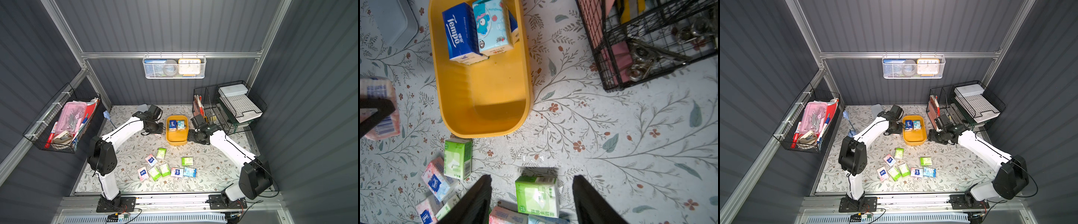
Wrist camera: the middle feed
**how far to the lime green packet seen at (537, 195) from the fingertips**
about 14.8 centimetres

